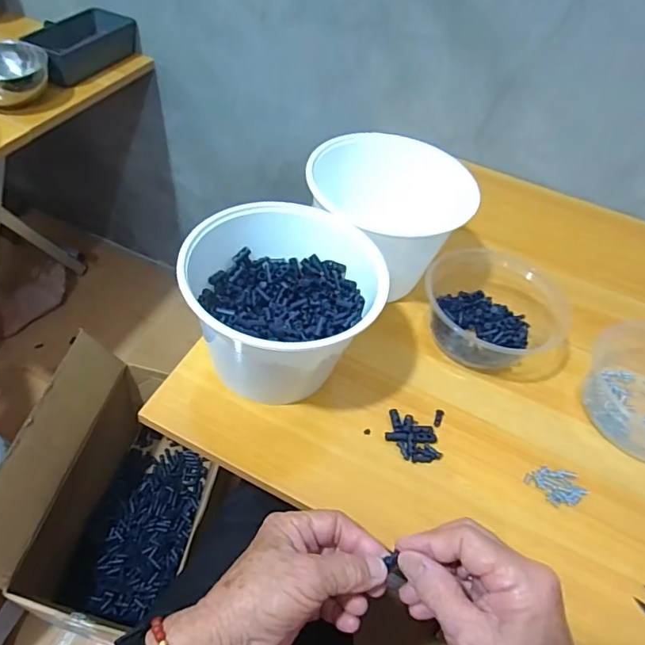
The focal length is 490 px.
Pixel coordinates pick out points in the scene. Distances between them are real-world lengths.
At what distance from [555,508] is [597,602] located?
0.073m

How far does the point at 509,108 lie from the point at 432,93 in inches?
4.19

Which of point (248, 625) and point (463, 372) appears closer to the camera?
point (248, 625)

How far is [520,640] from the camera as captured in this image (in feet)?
0.892

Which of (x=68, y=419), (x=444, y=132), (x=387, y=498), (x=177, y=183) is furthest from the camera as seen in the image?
(x=177, y=183)

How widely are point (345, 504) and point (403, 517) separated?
0.048 metres

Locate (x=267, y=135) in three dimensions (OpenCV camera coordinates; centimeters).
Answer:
(-10.3, -32.8, 89.9)

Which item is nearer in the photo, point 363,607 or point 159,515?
point 363,607

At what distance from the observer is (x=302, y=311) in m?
0.456

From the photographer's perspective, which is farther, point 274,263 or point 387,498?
point 274,263

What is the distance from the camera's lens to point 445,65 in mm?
727

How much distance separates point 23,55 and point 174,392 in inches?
24.45

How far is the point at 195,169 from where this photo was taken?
3.360 ft

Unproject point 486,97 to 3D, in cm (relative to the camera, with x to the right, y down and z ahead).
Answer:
(21.8, -30.3, 73.5)

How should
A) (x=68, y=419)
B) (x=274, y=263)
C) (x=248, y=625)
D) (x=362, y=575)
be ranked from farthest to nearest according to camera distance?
(x=68, y=419)
(x=274, y=263)
(x=362, y=575)
(x=248, y=625)

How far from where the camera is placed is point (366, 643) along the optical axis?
53.7cm

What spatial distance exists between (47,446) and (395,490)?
1.594 ft

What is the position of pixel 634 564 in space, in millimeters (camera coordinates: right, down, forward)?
(246, 195, 410)

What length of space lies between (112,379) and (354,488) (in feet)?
1.598

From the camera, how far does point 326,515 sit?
0.348m

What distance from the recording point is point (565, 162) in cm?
75.5

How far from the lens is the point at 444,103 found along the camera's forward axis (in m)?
0.757

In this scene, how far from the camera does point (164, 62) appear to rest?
881 mm
